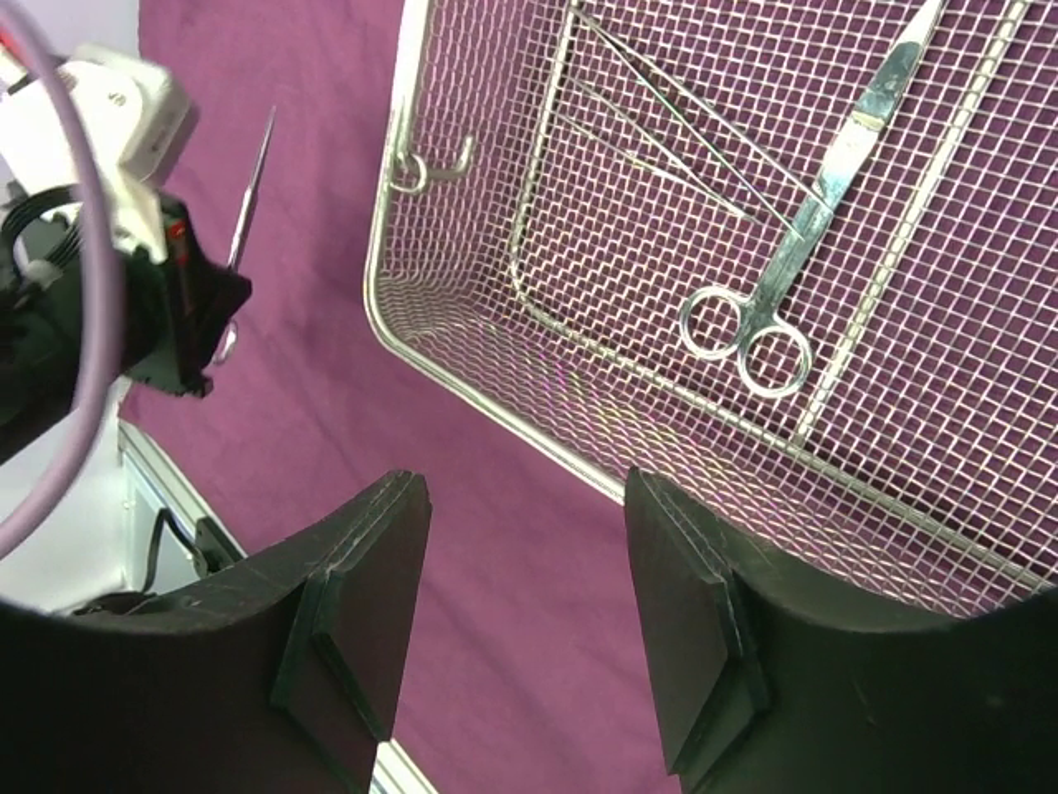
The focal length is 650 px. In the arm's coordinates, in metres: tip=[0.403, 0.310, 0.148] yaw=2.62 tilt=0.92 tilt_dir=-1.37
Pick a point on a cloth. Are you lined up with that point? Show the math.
Cloth: pixel (526, 690)
Spot straight below the gripper: (746, 384)
Error right in the picture ≈ -0.110 m
Error up in the picture ≈ -0.192 m
Picture right, in the arm's axes = (cos(yaw), sin(yaw)) = (cos(2.62), sin(2.62)) = (-0.867, 0.498)
Picture up, in the arm's axes = (-sin(yaw), cos(yaw)) = (-0.498, -0.867)
Move = error right × picture right + error up × picture up = -0.110 × (-0.867, 0.498) + (-0.192) × (-0.498, -0.867) = (0.191, 0.112) m
Goal = tip + move = (0.403, 0.310) + (0.191, 0.112) = (0.594, 0.422) m
Length of the move = √(0.191² + 0.112²) = 0.221 m
Lined up (within 0.02 m)? 0.221 ≥ 0.02, so no
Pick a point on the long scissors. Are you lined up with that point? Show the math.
Long scissors: pixel (847, 156)
Spot straight below the gripper: (746, 384)
Error right in the picture ≈ 0.028 m
Error up in the picture ≈ 0.081 m
Picture right, in the arm's axes = (cos(yaw), sin(yaw)) = (cos(2.62), sin(2.62)) = (-0.867, 0.498)
Picture up, in the arm's axes = (-sin(yaw), cos(yaw)) = (-0.498, -0.867)
Move = error right × picture right + error up × picture up = 0.028 × (-0.867, 0.498) + 0.081 × (-0.498, -0.867) = (-0.065, -0.056) m
Goal = tip + move = (0.403, 0.310) + (-0.065, -0.056) = (0.338, 0.254) m
Length of the move = √((-0.065)² + (-0.056)²) = 0.086 m
Lined up (within 0.02 m)? 0.086 ≥ 0.02, so no
